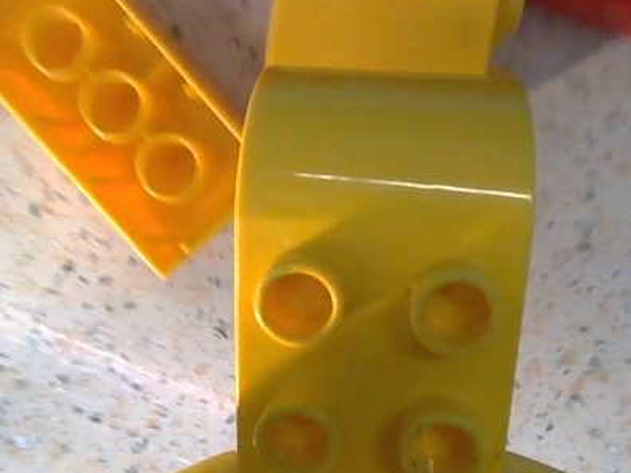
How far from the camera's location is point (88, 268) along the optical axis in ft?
0.497

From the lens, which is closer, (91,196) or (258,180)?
(258,180)

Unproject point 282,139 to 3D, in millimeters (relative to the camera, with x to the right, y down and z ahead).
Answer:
(-4, -11, 73)

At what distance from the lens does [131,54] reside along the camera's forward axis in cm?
12.5

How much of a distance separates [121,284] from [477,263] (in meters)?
0.104

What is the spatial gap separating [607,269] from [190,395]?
0.338 ft

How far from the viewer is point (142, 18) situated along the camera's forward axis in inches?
4.74

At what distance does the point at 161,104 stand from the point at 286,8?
1.30 inches

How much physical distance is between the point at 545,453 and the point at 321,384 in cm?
9.5

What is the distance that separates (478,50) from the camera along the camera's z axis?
105mm

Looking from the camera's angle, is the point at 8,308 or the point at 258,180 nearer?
the point at 258,180

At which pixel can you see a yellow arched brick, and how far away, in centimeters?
(380, 346), 7.3 centimeters

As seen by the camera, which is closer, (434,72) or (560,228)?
(434,72)

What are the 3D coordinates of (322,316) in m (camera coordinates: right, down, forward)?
(0.001, 0.009, 0.073)

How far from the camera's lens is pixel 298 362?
7.5cm

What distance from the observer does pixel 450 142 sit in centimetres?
7.0

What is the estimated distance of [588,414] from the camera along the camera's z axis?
0.467ft

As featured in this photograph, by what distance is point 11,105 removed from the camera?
0.408ft
